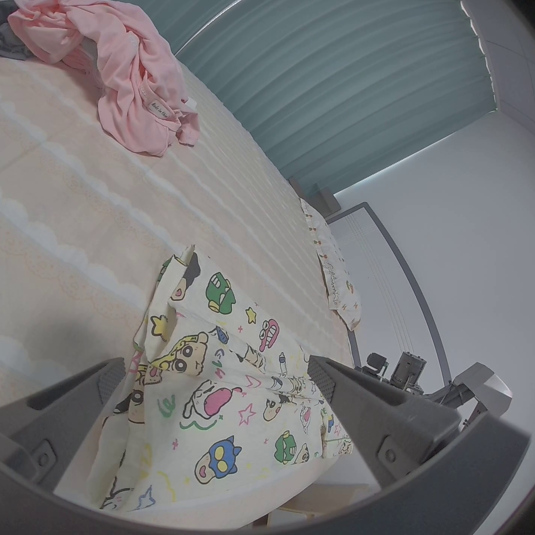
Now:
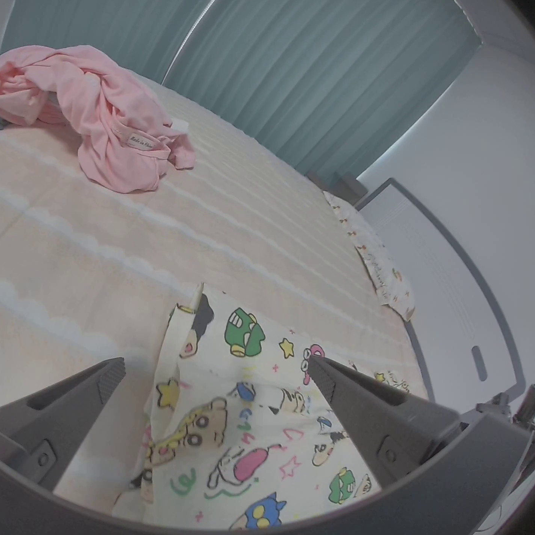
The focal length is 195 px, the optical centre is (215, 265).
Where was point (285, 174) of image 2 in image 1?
[269, 173]
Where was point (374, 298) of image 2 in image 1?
[325, 302]
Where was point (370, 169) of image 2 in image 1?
[348, 190]
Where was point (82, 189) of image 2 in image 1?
[97, 138]
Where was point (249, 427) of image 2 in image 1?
[220, 365]
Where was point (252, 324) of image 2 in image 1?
[227, 288]
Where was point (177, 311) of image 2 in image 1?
[173, 261]
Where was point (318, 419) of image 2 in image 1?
[272, 377]
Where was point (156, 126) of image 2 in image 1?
[175, 99]
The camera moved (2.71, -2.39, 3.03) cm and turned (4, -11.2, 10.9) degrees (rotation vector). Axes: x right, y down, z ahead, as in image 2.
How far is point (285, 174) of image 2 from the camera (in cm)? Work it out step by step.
Same point in image 1: (269, 173)
Lens distortion: too large to triangulate
Depth by eye ≈ 81.7 cm
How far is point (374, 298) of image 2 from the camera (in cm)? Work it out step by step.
Same point in image 1: (325, 302)
Lens distortion: too large to triangulate
Depth by eye ≈ 54.6 cm
